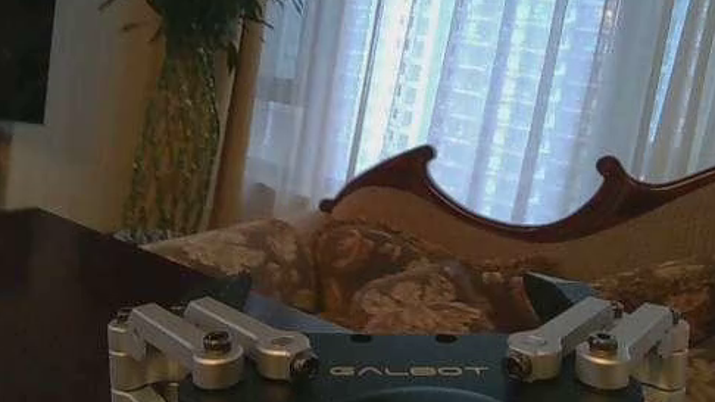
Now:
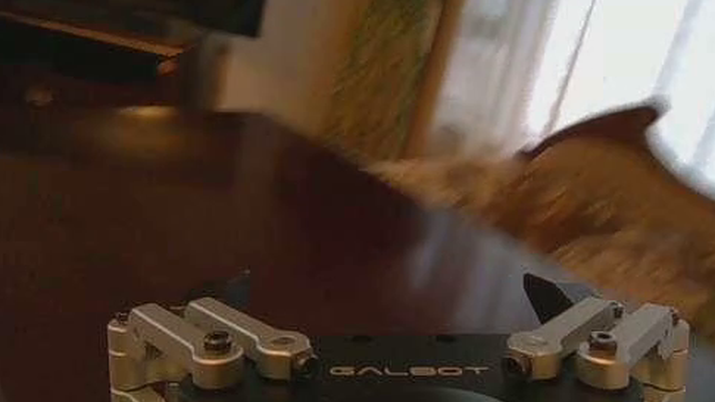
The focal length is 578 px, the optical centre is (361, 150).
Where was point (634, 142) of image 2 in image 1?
[419, 177]
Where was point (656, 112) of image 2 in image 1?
[434, 148]
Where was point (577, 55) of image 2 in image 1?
[364, 107]
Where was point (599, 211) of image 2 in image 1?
[393, 247]
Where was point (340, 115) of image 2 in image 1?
[142, 192]
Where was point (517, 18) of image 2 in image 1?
[307, 78]
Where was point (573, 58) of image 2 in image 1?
[360, 110]
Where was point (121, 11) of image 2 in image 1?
out of view
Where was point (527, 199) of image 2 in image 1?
[330, 247]
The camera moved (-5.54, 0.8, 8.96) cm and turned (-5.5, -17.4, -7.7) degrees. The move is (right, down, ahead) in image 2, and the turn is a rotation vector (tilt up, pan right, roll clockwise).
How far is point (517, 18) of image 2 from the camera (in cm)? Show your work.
Match in image 1: (307, 78)
Lens distortion: small
Without the rotation = (307, 78) rotated by (5.5, 17.4, 7.7) degrees = (499, 24)
Parallax in x = 499 − 517 = -18 px
Pixels from centre = 499 − 361 = 138 px
Depth = (focal length × move right − pixels from centre × move ahead) ÷ parallax = (578 × (-5.54) − 138 × 8.96) ÷ (-18) = (-3202.12 − 1236.48) ÷ (-18) = -4438.6 ÷ (-18) = 246.6 cm
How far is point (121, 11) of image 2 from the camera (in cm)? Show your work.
Match in image 1: out of view, so can't triangulate
Estimated depth ≈ 223.9 cm
